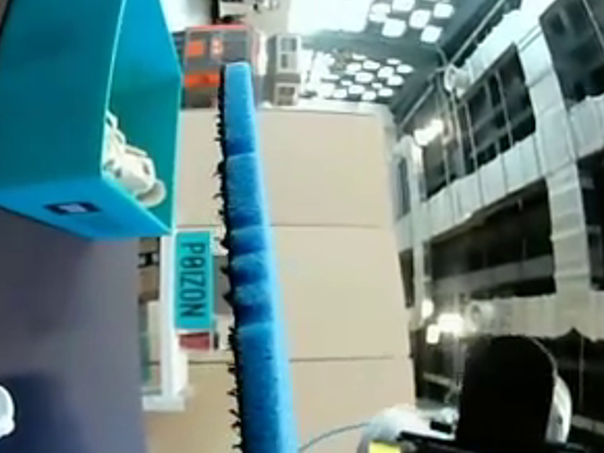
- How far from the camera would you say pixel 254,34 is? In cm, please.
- 407.7 cm.
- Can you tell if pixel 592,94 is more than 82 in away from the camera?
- Yep.
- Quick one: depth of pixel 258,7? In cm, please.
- 713.7 cm.
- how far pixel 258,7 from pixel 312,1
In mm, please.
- 932 mm.
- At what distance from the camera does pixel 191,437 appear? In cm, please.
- 197.1 cm.
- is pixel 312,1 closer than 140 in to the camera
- Nope.
